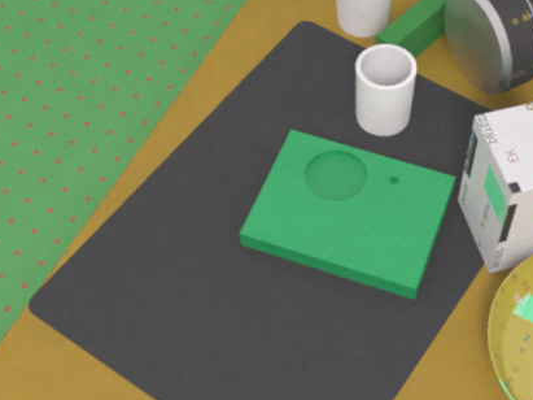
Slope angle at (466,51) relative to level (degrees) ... 90
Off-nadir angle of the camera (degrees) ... 34
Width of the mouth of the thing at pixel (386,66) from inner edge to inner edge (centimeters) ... 4
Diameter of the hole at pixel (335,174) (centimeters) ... 4
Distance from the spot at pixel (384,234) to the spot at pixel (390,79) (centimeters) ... 13
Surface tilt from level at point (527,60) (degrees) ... 75
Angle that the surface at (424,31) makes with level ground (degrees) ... 90
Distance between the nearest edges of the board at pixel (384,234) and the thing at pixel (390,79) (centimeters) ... 3
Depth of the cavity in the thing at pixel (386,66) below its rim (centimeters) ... 5
